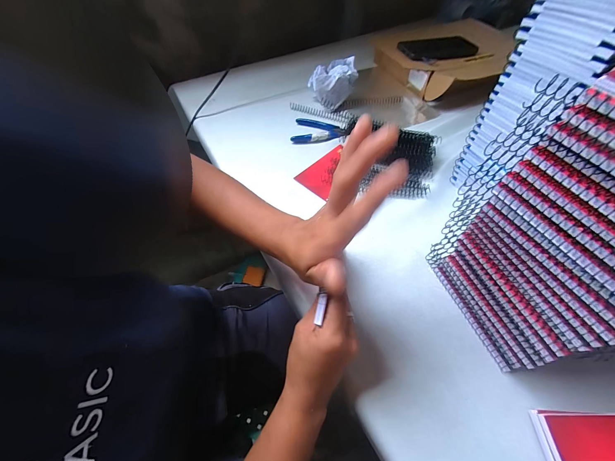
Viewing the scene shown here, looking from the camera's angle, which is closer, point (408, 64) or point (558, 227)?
point (558, 227)

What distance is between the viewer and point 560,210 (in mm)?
187

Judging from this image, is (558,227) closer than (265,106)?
Yes

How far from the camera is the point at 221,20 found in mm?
733

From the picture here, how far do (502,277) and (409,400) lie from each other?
0.511 feet

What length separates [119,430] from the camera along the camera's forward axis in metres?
0.19

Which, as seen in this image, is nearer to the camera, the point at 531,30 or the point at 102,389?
the point at 102,389

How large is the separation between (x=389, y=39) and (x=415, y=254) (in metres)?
0.56

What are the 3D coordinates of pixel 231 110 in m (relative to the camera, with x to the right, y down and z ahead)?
(-0.169, -0.267, 0.581)

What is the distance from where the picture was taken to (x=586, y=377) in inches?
11.08

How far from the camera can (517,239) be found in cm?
22.1

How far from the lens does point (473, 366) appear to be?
0.943ft

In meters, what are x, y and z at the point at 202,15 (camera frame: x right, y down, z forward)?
(-0.278, -0.570, 0.691)

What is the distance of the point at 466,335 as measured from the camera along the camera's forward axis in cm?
30.5

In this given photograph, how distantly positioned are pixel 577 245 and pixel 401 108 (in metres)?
0.49

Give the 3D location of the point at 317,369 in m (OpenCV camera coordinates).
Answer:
(0.010, 0.128, 0.239)

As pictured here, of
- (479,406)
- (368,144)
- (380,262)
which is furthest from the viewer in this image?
(380,262)

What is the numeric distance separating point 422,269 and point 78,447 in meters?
0.37

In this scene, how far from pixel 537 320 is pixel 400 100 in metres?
0.51

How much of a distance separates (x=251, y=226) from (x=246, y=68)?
1.986 ft

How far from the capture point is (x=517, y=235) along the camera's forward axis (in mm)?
221

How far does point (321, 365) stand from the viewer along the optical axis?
0.24 meters

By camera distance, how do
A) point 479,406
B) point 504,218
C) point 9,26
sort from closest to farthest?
point 504,218 → point 479,406 → point 9,26
